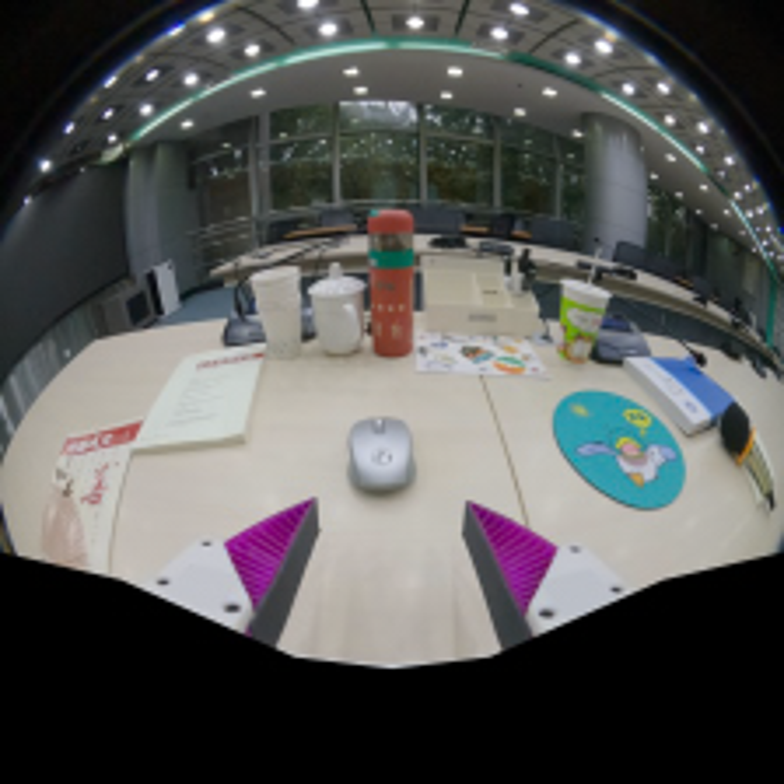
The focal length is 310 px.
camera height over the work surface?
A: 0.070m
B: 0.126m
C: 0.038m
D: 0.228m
D
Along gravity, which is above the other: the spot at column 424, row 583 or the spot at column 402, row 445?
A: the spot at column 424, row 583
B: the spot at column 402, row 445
B
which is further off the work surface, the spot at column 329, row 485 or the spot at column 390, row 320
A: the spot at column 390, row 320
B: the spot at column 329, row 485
A
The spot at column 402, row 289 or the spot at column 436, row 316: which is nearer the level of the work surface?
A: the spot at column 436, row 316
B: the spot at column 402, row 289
A
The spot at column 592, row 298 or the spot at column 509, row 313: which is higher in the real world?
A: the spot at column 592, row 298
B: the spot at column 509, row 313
A
